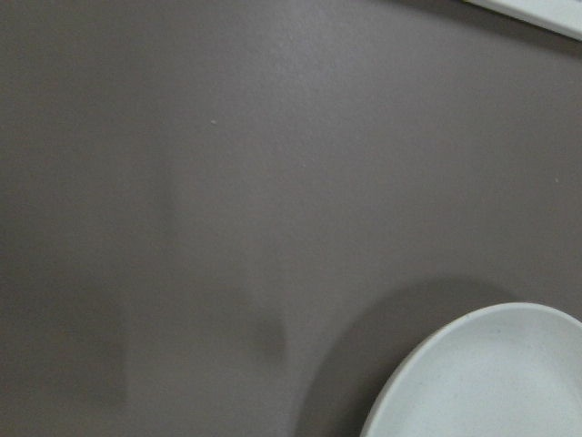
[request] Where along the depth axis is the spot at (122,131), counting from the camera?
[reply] 0.19 m
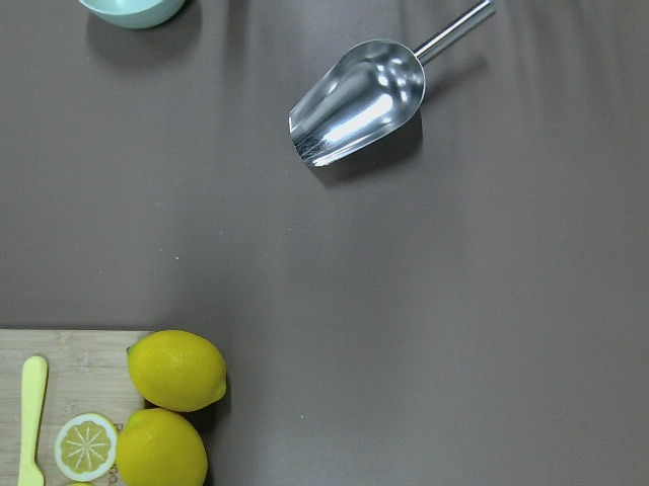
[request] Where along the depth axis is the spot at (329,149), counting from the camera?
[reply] 0.48 m
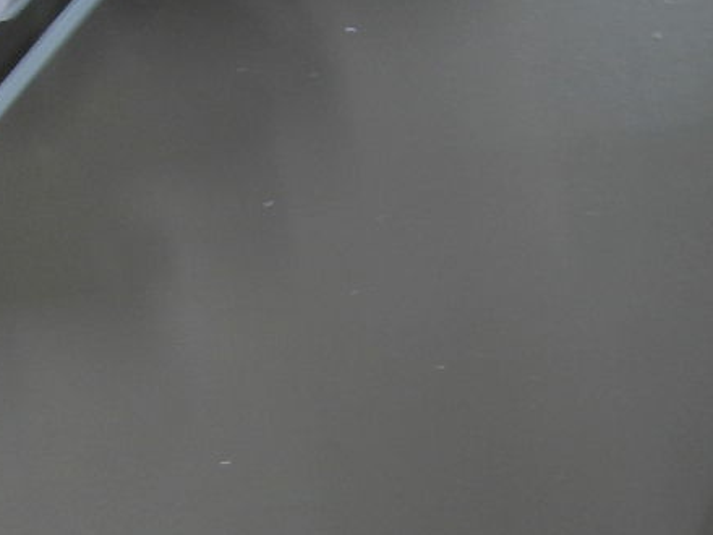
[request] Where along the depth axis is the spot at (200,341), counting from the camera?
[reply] 0.37 m
